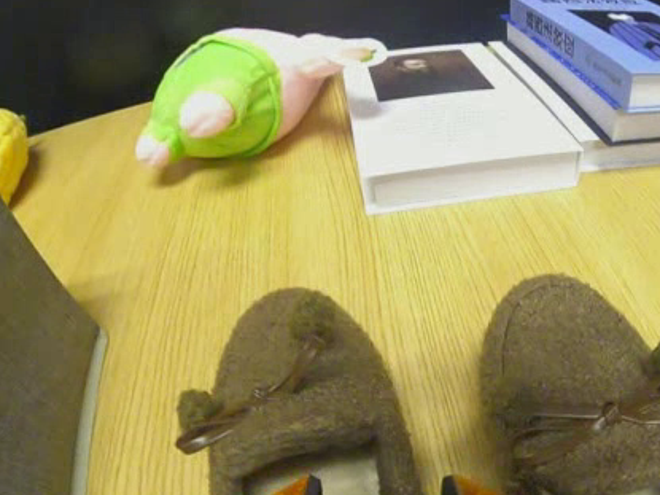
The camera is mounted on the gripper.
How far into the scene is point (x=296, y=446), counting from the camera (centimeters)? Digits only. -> 15.6
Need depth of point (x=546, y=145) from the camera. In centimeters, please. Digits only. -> 34.8
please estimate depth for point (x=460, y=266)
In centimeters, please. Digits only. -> 31.4
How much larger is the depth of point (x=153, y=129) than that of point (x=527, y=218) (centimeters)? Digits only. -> 9.1
